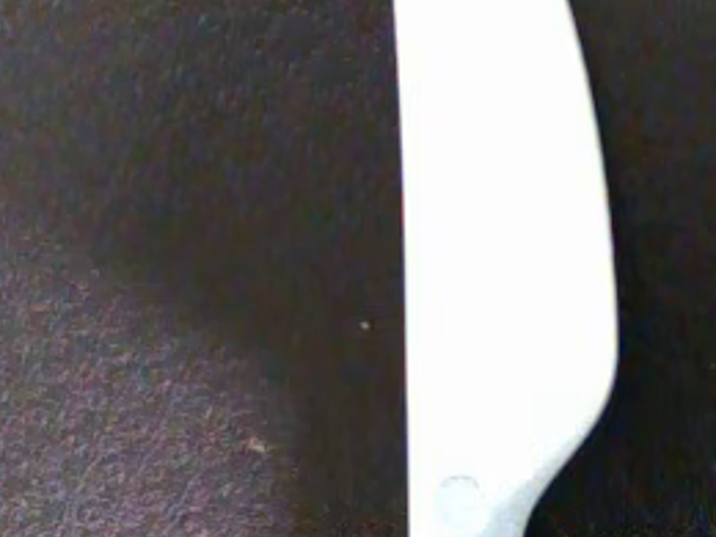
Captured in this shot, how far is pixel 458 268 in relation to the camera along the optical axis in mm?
92

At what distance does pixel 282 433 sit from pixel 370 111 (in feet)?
0.123

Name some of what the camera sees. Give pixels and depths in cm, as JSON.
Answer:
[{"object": "white spoon", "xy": [494, 221], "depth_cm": 9.1}]

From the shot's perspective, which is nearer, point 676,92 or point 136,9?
point 676,92

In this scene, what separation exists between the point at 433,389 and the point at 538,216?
21 millimetres

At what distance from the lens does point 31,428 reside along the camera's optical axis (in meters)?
0.117

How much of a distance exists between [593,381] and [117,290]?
59 millimetres

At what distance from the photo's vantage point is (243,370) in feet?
0.347

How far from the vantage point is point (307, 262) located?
103 millimetres

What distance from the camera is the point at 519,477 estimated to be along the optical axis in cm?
8.9

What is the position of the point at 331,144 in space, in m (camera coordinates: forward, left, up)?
(0.102, 0.002, 0.013)

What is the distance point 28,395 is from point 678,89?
85 mm

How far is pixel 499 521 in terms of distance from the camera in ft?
0.292

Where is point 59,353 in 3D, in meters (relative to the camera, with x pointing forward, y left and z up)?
(0.115, 0.036, -0.011)

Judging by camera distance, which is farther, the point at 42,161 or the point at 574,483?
the point at 42,161

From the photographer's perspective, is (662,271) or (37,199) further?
(37,199)

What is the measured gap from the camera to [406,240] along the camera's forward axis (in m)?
0.095

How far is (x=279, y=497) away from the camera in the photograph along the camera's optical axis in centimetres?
10.3
